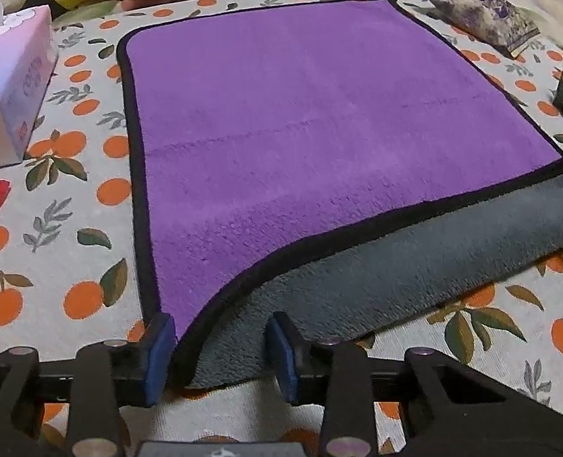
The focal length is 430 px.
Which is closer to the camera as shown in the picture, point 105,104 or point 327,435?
point 327,435

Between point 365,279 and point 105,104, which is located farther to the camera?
point 105,104

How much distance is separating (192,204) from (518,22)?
428mm

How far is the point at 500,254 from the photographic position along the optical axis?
197 millimetres

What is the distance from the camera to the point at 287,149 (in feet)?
0.827

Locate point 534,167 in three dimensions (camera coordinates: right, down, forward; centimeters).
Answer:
(17.6, -4.1, 25.7)

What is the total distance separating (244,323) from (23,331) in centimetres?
10.8

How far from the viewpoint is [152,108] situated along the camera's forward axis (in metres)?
0.275

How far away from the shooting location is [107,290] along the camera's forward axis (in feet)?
0.623

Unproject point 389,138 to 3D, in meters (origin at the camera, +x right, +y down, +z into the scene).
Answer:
(0.070, -0.057, 0.265)

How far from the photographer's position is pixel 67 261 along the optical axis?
19.8 centimetres

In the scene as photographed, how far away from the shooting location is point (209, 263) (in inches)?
7.71

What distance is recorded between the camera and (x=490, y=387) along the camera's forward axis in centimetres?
8.1

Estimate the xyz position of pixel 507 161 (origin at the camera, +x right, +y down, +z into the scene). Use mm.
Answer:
(154, -44, 259)

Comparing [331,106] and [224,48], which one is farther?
[224,48]

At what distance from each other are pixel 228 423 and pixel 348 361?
8.3 cm

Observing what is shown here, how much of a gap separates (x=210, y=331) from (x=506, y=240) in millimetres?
153

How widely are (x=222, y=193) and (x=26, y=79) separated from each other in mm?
171

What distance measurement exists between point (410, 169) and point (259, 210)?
0.096 m

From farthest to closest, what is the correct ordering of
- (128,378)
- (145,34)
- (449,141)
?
(145,34), (449,141), (128,378)

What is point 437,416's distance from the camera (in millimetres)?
70

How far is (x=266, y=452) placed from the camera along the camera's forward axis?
0.061 metres

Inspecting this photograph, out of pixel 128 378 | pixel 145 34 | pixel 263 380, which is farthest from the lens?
pixel 145 34
